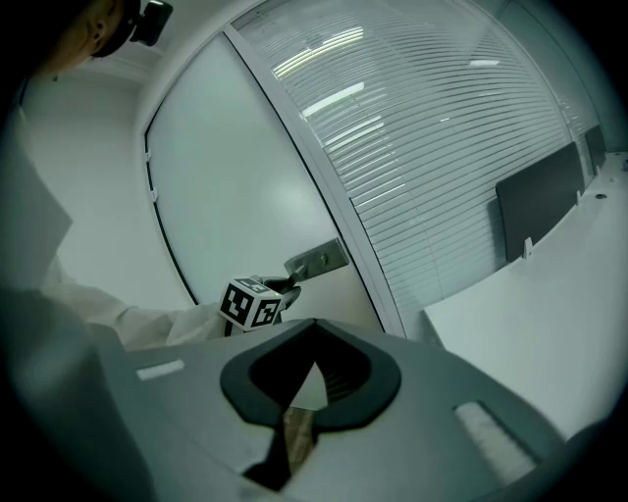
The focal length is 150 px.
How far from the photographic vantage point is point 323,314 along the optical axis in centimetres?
48.0

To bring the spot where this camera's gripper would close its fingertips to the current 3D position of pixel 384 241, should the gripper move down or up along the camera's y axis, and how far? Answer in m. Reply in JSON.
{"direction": "up", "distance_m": 0.068}

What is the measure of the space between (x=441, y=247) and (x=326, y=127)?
0.449m

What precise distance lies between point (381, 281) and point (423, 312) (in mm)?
200

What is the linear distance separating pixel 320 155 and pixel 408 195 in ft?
0.813

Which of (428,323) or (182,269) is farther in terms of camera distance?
(182,269)

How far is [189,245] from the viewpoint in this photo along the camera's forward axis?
0.579 metres

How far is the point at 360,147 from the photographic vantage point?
12.91 inches

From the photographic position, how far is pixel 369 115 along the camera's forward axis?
29.7cm

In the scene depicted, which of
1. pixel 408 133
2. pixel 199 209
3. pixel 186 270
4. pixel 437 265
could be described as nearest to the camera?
pixel 408 133

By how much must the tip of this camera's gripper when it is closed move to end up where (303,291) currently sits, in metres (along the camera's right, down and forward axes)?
(-0.033, 0.094, 0.370)

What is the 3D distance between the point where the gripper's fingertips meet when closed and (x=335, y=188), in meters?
0.322

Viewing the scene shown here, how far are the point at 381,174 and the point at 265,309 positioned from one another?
392 mm

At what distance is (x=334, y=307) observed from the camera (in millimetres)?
465

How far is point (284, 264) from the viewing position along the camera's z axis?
466 millimetres

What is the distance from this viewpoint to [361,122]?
308mm

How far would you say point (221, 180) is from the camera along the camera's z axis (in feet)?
1.490

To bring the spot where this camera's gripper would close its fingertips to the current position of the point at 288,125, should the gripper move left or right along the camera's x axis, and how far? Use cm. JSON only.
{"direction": "left", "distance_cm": 6.7}

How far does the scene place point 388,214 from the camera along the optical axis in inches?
13.97

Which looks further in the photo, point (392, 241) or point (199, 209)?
point (199, 209)

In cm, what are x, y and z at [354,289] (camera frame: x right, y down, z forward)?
(12.0, 13.1, 43.9)

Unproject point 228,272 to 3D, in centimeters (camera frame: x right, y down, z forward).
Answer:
(-35.5, 10.0, 54.4)

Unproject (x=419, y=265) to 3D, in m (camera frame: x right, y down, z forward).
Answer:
(0.289, 0.050, 0.364)

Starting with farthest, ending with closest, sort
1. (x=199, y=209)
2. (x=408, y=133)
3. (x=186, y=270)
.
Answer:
(x=186, y=270), (x=199, y=209), (x=408, y=133)

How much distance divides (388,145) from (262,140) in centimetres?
36.4

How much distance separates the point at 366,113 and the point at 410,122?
0.119m
